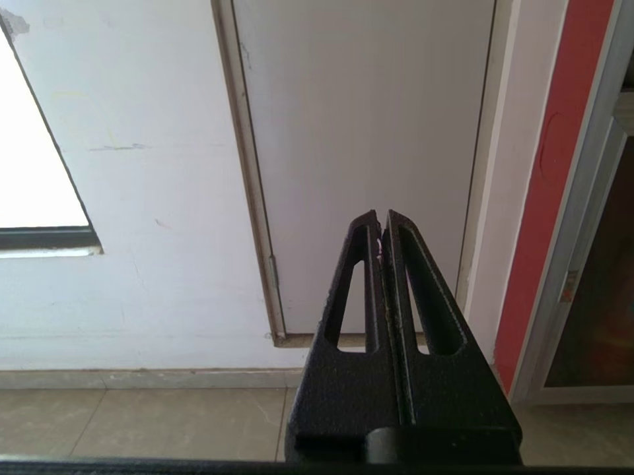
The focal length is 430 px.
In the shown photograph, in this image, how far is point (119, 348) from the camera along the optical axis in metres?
1.446

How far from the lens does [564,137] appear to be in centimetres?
78.4

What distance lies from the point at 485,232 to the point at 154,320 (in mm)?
1010

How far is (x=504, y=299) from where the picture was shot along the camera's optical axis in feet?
3.778

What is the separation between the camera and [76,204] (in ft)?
4.066

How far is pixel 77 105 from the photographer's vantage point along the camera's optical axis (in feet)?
3.246

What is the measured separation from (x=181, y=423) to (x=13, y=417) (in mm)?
629

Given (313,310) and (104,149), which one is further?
(313,310)

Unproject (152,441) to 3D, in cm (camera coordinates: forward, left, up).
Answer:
(133.6, 50.3, -63.0)

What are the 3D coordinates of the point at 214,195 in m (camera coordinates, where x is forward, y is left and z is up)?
(1.082, 0.249, 0.104)

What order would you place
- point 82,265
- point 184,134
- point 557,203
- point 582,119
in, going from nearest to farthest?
1. point 582,119
2. point 557,203
3. point 184,134
4. point 82,265

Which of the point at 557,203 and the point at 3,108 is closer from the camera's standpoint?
the point at 557,203

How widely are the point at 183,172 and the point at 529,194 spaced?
2.692 feet

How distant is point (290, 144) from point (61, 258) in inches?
29.76

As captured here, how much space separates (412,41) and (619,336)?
834 millimetres

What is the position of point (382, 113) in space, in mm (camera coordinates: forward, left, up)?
(953, -150, 279)

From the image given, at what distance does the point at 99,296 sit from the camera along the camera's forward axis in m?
1.321

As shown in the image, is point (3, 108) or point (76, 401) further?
point (76, 401)

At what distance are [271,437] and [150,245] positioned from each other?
0.673 meters

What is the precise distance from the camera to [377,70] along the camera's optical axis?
90.5 cm

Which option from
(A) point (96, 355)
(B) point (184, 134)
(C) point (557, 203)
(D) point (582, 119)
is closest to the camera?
(D) point (582, 119)

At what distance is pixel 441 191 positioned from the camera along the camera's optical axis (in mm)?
1045

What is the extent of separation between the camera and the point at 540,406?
4.028 feet
